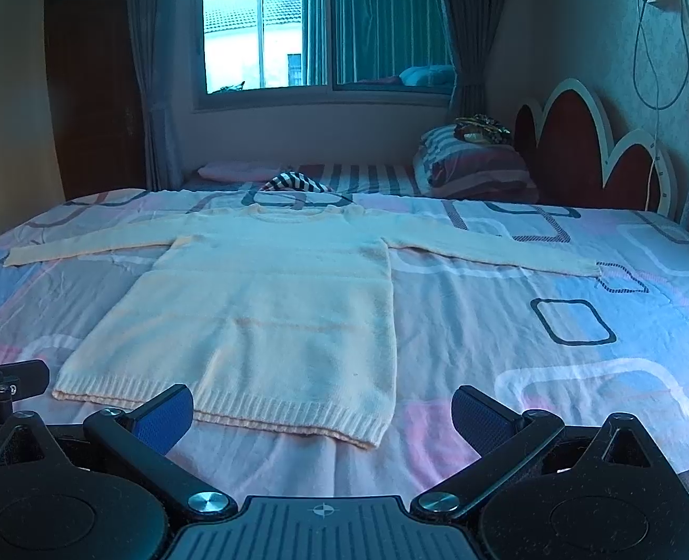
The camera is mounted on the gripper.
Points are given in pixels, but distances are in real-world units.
How distant is point (111, 206) from point (560, 35)? Round it. around 2.1 m
Which sits in front relative to the camera, point (333, 196) or point (505, 323)? point (505, 323)
Where along the depth axis is point (86, 119), counting from the camera? Round it. around 2.1 m
I'd like the distance from the camera to point (454, 2). Round it. around 1.7 m
depth from camera for point (560, 35)
Round it. around 1.5 m
How do point (234, 70) and point (111, 206) compare, which is closer to the camera? point (111, 206)
